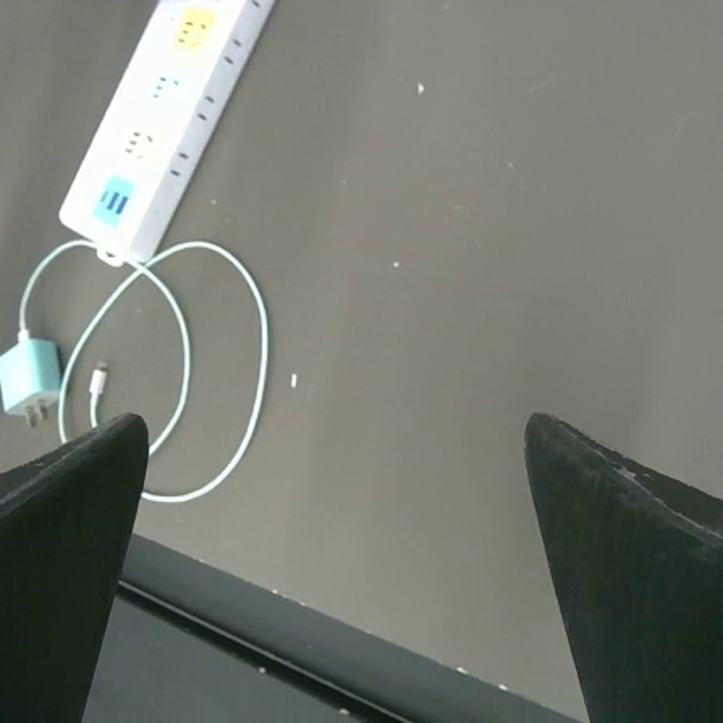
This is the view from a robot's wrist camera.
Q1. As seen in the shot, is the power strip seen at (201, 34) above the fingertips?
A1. yes

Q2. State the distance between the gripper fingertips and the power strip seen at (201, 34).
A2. 14.5in

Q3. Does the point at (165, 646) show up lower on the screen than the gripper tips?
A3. yes

